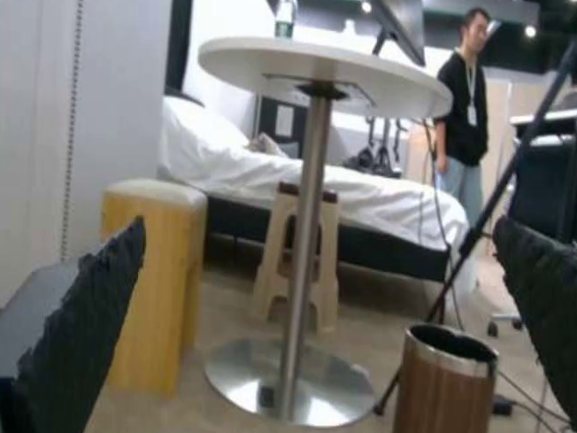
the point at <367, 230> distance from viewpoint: 2.32 m.
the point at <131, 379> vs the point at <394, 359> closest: The point at <131, 379>.
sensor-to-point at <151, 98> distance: 1.65 m.
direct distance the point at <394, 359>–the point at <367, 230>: 0.72 m.
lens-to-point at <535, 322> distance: 0.10 m.
